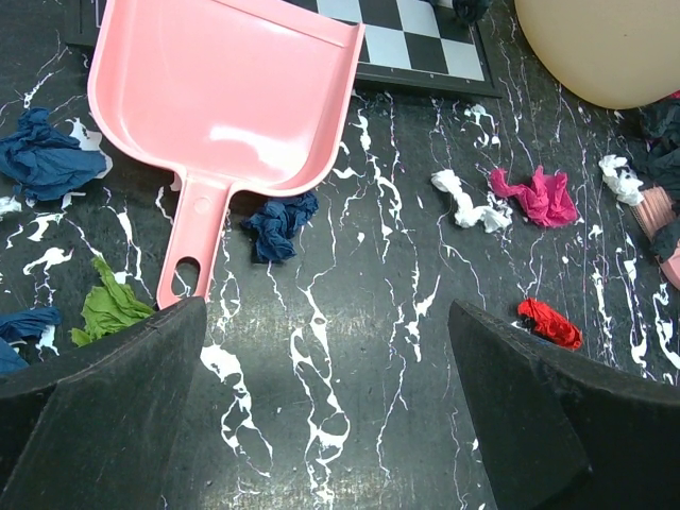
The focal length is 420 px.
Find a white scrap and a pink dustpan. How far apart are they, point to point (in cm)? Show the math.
White scrap: at (444, 180), depth ~ 31.2 cm
Pink dustpan: at (223, 92), depth ~ 24.6 cm
Difference across the image ~ 15.4 cm
Depth difference = 31.2 - 24.6 = 6.6 cm
Total distance = sqrt(difference across the image**2 + depth difference**2) = sqrt(15.4**2 + 6.6**2) = 16.8 cm
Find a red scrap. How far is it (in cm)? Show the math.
Location: (550, 326)
Edges: (521, 304), (579, 346)
Size in the image = sqrt((579 - 521)**2 + (346 - 304)**2) = 72 px
Physical size ~ 5.2 cm
Distance = focal length * physical size / size in the image = 420 * 5.2 / 72 = 30.3 cm
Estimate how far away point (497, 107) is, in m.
0.37
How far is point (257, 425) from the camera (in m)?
0.23
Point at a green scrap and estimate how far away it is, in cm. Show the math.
Location: (112, 308)
Edges: (72, 335), (126, 283)
Size in the image = sqrt((126 - 72)**2 + (335 - 283)**2) = 75 px
Physical size ~ 3.8 cm
Distance = focal length * physical size / size in the image = 420 * 3.8 / 75 = 21.3 cm
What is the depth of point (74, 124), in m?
0.24
